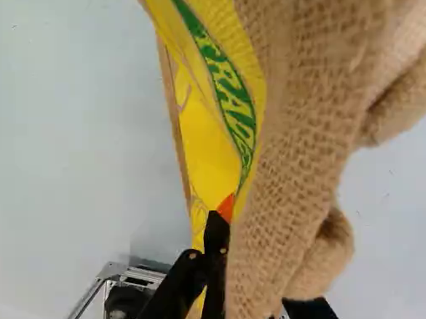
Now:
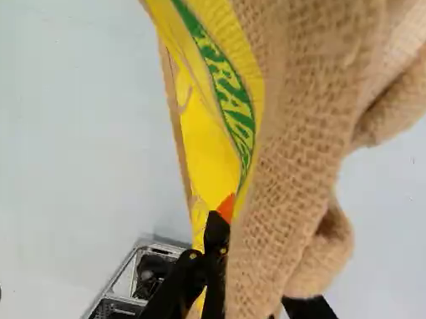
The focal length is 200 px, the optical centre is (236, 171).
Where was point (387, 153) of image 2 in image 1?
out of view
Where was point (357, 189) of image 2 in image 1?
[402, 197]
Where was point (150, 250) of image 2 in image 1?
[123, 279]
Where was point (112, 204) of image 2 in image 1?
[73, 216]
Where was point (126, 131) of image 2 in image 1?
[86, 116]
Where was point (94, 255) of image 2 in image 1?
[56, 279]
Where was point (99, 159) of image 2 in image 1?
[52, 155]
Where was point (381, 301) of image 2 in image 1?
out of view
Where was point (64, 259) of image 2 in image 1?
[20, 283]
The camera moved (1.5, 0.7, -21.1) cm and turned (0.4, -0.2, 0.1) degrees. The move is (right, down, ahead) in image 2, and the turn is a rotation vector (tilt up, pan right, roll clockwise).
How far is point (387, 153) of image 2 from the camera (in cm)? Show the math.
In image 1: out of view, so can't triangulate
Depth by eye ≈ 75.3 cm
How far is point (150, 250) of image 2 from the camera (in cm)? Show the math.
In image 1: (123, 279)
Lens distortion: small
Without the rotation = (123, 279) rotated by (-0.4, 0.2, -0.1) degrees = (124, 281)
Disparity in y = 281 - 250 = 31 px
Pixels from centre = 281 - 171 = 110 px
Depth = (focal length * move down - pixels from centre * move ahead) / disparity = (200 * 0.7 - 110 * (-21.1)) / 31 = (140 - (-2321)) / 31 = 2461 / 31 = 79.4 cm
